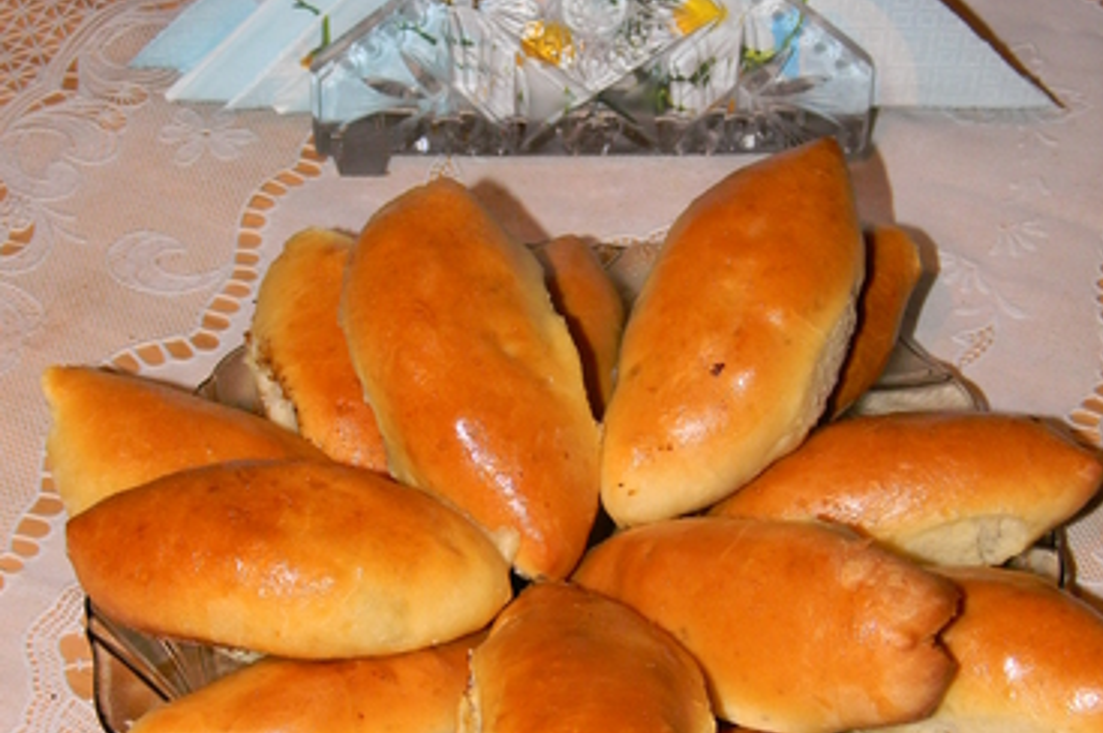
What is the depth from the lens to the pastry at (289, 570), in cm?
51.1
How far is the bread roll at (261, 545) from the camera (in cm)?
51.1
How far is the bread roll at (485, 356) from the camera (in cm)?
54.7
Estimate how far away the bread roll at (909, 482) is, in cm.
56.4
